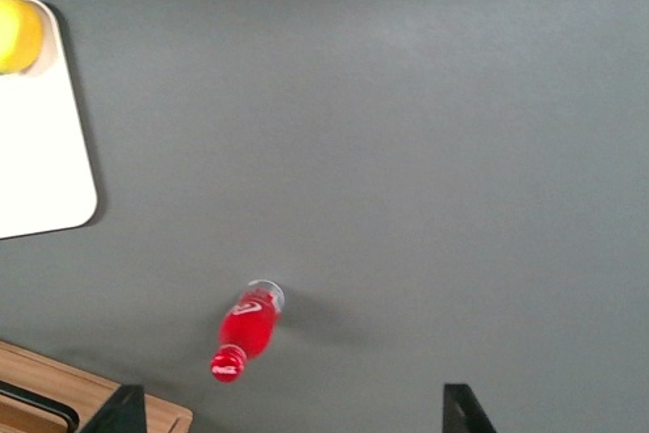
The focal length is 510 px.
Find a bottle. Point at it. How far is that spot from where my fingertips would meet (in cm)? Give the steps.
Where the fingertips would meet: pixel (288, 393), depth ≈ 15.5 cm
Bottle: pixel (249, 323), depth ≈ 52.2 cm
Ahead = object depth - fingertip depth = 52.2 - 15.5 = 36.7 cm
Right of the fingertips ≈ -6.3 cm
Down from the fingertips ≈ 5.4 cm
Total distance = √(ahead² + right² + down²) = √(36.7² + (-6.3)² + 5.4²) = 37.6 cm
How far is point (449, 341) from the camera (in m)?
0.63
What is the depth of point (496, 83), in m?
0.58
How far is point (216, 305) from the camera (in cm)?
63.2
